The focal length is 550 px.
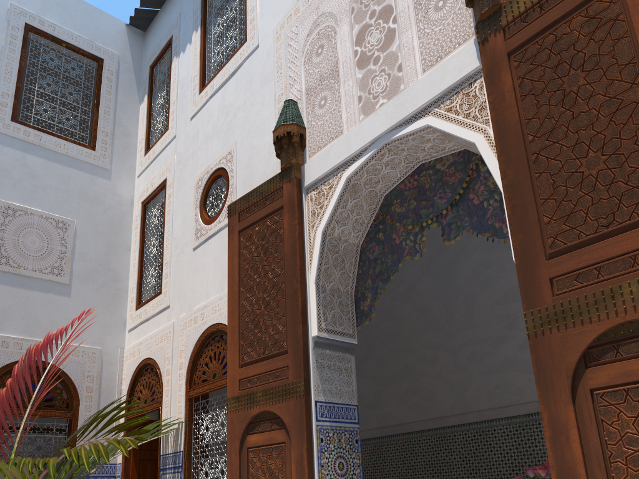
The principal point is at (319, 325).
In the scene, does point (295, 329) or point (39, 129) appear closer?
point (295, 329)

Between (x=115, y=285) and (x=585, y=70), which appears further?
(x=115, y=285)

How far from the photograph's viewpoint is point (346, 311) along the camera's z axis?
8.92 ft

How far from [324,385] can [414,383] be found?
263cm

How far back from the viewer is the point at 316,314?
2575 millimetres

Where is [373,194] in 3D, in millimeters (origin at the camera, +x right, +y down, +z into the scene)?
(266, -646, 2694)

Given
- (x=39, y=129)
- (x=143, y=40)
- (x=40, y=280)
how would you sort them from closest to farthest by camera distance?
(x=40, y=280), (x=39, y=129), (x=143, y=40)

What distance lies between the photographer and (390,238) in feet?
8.87

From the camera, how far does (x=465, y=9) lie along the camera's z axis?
7.13 feet

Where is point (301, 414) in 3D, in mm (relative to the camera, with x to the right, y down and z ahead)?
(-79, 395, 2436)

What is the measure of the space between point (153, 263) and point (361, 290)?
7.85ft

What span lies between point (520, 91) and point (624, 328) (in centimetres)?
89

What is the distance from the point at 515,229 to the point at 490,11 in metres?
0.86

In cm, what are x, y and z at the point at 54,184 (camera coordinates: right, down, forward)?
(-210, -112, 432)

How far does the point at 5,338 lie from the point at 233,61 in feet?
8.11

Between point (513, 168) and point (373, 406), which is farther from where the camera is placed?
point (373, 406)

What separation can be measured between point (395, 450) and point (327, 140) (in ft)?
10.5

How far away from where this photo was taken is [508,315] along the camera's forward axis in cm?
440

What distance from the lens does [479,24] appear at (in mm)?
2020

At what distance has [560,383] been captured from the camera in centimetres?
157

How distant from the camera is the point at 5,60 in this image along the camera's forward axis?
4.32m

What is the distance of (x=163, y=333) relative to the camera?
3.84 m

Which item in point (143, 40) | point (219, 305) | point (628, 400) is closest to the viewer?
point (628, 400)
